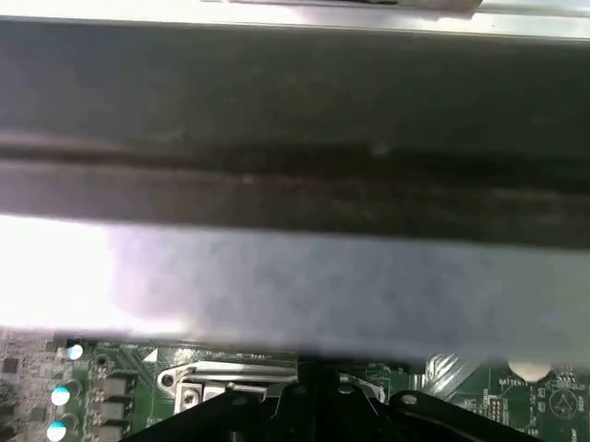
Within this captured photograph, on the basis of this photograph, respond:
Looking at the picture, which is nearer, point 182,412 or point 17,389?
point 182,412

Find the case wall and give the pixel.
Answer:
(296,184)

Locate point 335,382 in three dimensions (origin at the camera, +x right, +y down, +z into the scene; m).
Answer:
(0.014, 0.051, 0.119)

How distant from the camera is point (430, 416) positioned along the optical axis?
9.8cm

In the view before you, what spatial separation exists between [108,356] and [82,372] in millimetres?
14

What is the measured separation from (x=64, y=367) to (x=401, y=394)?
15.3cm

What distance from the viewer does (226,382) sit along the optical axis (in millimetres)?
164

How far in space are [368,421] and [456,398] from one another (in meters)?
0.095

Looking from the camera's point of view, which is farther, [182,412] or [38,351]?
[38,351]

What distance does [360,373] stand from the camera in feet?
0.542

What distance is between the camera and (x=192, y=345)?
16.7 cm

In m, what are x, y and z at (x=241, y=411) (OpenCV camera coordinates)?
(-0.014, 0.050, 0.099)

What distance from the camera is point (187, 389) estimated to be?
163mm

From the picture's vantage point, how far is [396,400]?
0.107m

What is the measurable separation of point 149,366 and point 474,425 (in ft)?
0.449

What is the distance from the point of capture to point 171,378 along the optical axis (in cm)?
16.8

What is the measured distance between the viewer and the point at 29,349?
0.560ft
